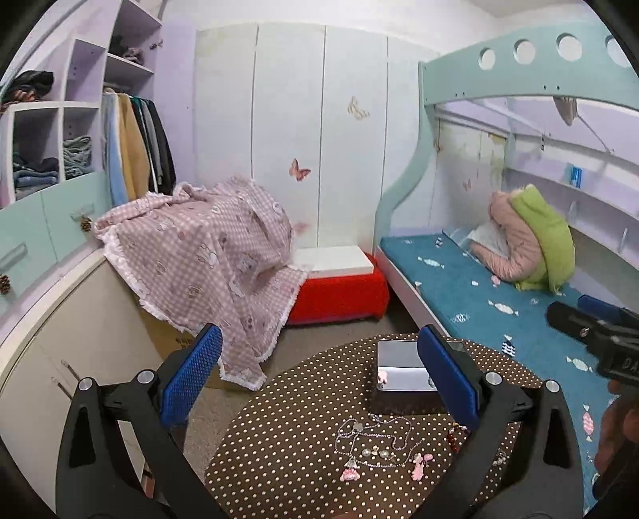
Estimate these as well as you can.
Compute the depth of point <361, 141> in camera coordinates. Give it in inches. About 52.9 in from the camera.
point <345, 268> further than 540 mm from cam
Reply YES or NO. YES
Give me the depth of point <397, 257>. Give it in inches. It's 53.9 in away.
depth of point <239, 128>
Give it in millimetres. I'd say 1205 mm.
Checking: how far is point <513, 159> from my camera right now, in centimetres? Close to 139.7 cm.
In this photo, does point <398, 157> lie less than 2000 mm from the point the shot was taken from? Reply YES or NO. YES
